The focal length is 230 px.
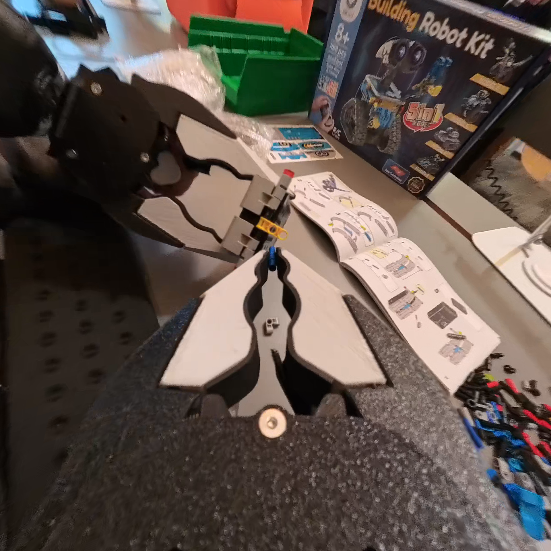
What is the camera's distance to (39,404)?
15.5 centimetres

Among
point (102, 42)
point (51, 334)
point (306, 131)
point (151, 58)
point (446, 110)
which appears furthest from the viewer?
point (102, 42)

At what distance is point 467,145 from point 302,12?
592 millimetres

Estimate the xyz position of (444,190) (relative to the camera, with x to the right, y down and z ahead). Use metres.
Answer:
(0.358, -0.180, 0.490)

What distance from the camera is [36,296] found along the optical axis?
19.2 centimetres

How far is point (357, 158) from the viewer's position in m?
0.49

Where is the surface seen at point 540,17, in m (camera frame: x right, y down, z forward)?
(1.287, -1.250, 1.122)

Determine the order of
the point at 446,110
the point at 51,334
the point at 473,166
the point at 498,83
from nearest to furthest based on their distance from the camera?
the point at 51,334 < the point at 498,83 < the point at 446,110 < the point at 473,166

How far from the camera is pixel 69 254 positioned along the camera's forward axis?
0.22 meters

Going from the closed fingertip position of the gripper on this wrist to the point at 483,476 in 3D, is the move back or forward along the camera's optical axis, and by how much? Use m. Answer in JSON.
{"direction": "back", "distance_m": 0.106}

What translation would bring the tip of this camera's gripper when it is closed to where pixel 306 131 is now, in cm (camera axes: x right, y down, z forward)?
(6.9, -30.5, 36.0)

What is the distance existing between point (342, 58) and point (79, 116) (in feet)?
1.57

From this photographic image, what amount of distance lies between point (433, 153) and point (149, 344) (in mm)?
500

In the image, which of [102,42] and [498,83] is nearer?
[498,83]

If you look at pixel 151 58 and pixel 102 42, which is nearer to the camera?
pixel 151 58

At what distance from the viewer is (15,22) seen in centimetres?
7.7

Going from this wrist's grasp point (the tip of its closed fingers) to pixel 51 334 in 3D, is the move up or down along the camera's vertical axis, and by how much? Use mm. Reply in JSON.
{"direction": "down", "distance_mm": 61}

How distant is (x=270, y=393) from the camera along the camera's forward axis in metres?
0.21

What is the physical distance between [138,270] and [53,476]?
0.16 m

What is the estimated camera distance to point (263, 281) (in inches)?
4.81

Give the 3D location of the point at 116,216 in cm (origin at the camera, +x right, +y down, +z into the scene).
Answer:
(-11.8, -4.4, 17.1)

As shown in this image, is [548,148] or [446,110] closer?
[548,148]

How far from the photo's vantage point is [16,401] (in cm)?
15.4

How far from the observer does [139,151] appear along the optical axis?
0.16 m

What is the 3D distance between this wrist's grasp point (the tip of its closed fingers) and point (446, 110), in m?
0.41

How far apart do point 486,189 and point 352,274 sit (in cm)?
266.3

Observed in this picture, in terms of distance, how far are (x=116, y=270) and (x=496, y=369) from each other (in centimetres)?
43.0
